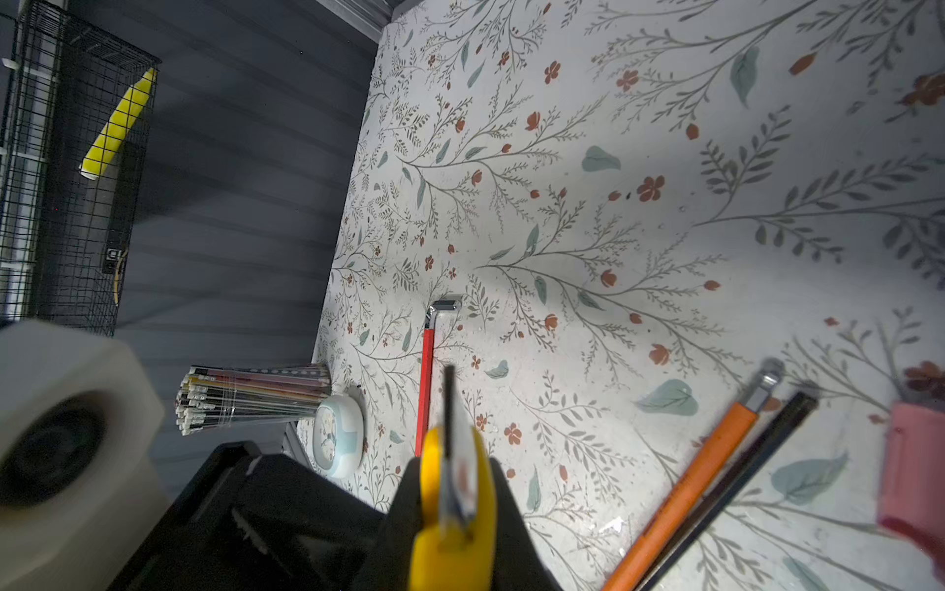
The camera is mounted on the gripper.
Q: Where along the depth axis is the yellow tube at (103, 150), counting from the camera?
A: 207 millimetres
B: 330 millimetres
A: B
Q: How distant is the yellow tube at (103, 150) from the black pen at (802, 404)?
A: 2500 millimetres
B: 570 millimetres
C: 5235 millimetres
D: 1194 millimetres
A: B
